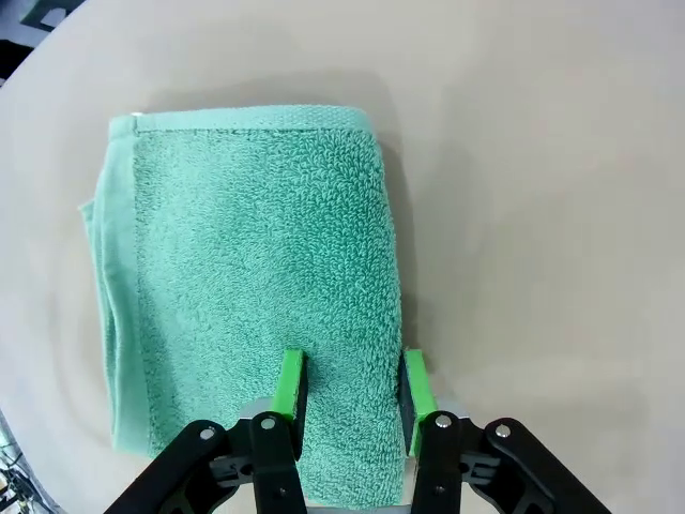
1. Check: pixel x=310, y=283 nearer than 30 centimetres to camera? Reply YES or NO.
YES
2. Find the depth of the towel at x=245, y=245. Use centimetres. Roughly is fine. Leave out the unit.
14
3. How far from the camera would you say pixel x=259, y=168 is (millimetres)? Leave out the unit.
133
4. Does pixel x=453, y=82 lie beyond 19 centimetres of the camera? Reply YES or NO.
NO
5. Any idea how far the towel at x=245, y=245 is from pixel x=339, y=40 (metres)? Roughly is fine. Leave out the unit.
0.09
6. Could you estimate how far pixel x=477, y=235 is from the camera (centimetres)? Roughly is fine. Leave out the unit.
14
